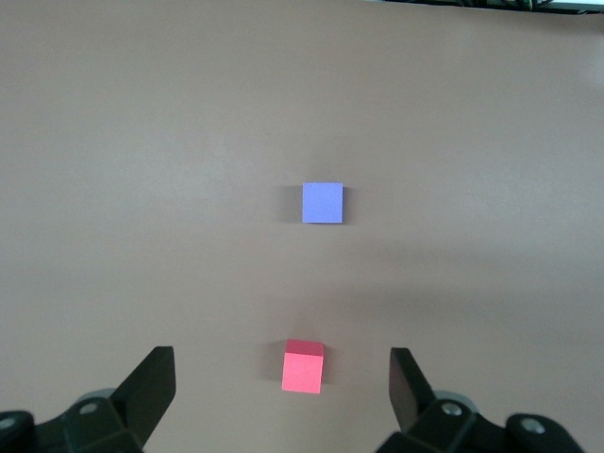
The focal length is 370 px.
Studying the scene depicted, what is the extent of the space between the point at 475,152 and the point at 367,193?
0.193m

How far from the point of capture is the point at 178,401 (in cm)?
63.6

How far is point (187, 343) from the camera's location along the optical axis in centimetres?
63.0

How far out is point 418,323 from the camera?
626 millimetres

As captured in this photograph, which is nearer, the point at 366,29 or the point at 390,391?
the point at 390,391

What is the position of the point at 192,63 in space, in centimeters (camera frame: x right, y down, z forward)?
(-18.5, -27.6, 60.1)

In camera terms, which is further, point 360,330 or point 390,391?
point 360,330

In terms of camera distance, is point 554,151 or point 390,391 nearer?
point 390,391

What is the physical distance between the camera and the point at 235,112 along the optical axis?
60.6cm

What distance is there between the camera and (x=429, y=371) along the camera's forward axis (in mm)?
631

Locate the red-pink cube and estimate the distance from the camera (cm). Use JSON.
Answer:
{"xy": [304, 368], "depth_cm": 57.0}

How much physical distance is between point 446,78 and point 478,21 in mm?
106

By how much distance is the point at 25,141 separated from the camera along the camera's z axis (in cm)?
60.8

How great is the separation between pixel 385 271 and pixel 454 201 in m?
0.165

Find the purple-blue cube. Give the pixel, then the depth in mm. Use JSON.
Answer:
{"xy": [321, 204], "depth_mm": 555}

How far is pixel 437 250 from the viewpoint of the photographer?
61.9cm

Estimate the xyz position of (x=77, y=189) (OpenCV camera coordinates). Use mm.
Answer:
(-384, -70, 614)

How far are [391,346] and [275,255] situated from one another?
0.255 m

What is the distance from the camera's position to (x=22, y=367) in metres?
0.632
